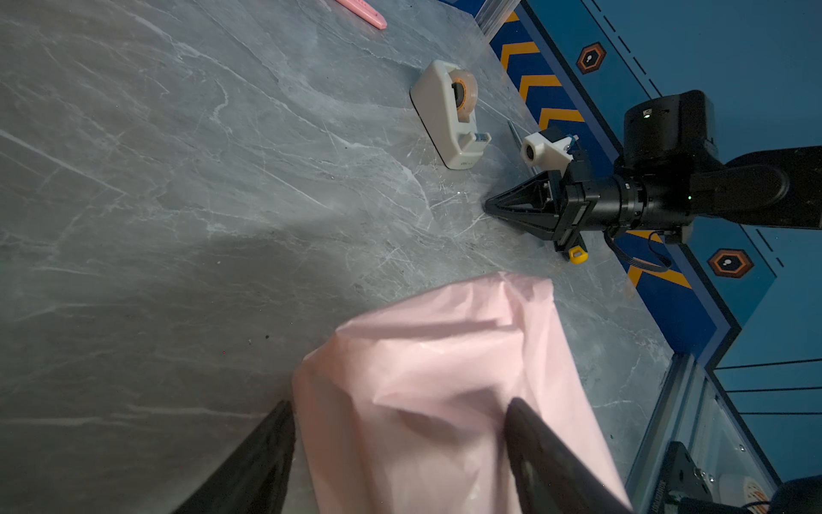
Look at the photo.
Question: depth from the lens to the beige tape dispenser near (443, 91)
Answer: 13.2 in

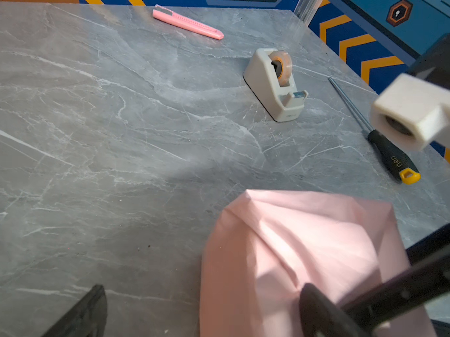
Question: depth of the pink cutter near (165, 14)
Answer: 16.7 in

